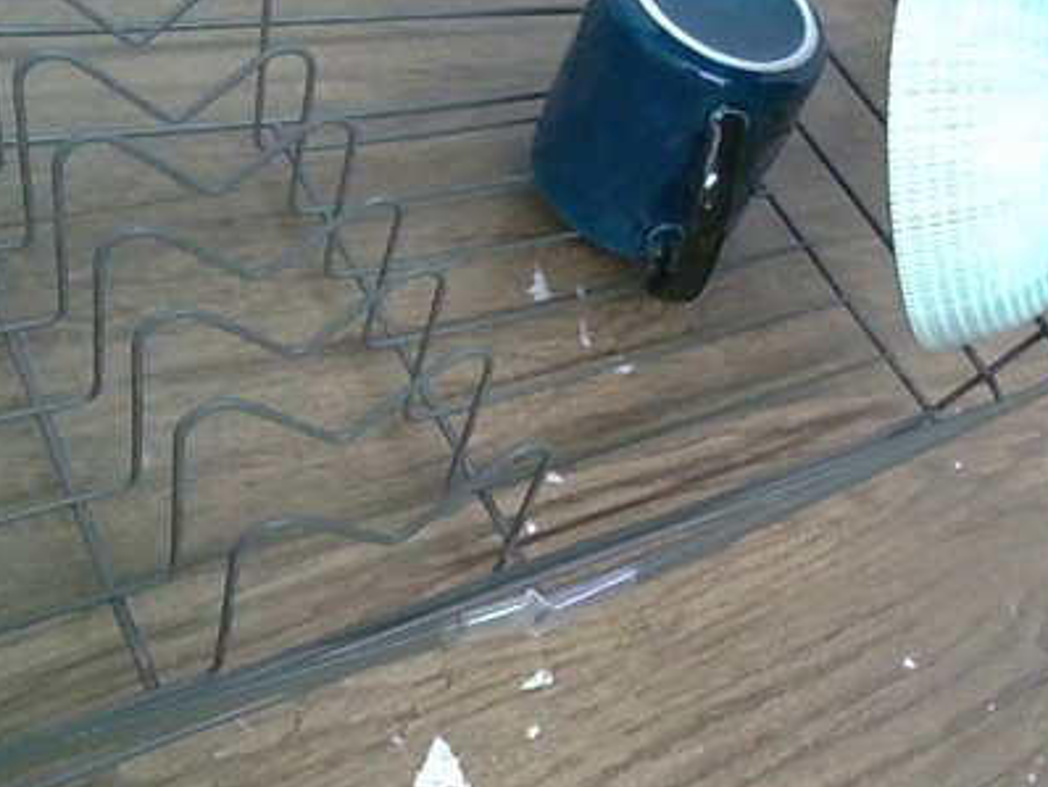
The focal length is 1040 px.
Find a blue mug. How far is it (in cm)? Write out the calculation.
Position in the image: (662, 93)
Endpoints: (570, 48), (772, 160)
Span in pixels = sqrt((772 - 570)^2 + (160 - 48)^2) = 231 px
Real span: about 8.2 cm
Depth = focal length * real span / span in pixels = 1040 * 8.2 / 231 = 36.9 cm
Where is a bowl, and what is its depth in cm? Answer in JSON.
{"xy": [996, 146], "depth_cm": 26.2}
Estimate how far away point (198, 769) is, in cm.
27.0
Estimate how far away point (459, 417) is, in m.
0.357
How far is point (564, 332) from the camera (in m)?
0.393
